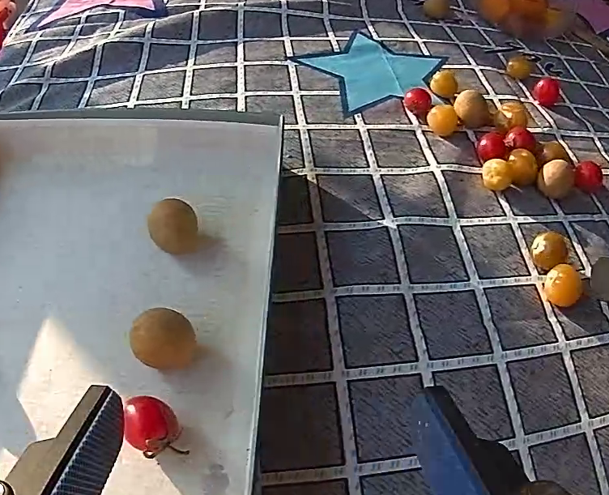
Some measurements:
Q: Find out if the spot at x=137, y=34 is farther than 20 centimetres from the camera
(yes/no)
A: Yes.
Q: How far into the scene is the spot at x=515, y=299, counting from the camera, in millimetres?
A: 245
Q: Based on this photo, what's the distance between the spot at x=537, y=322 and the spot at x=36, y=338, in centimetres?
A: 24.7
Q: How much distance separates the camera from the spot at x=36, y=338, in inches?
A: 8.1
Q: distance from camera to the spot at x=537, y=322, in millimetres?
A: 236
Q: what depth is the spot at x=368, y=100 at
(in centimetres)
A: 34.9
